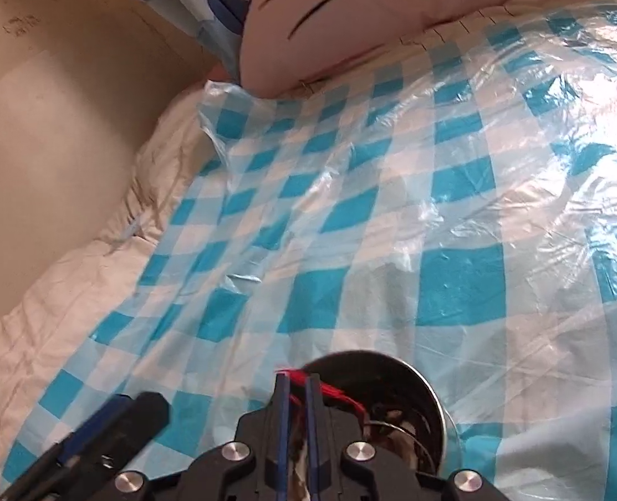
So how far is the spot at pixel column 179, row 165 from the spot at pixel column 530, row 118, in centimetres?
Roughly 59.7 centimetres.
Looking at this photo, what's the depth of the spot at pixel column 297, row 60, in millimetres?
Roughly 673 millimetres.
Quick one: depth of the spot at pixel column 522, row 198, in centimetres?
Roughly 20.4 centimetres.
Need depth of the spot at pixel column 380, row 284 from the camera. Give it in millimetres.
Roughly 223 millimetres.
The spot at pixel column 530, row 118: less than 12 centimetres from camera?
No.
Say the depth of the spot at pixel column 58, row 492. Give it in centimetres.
Roughly 6.6 centimetres.
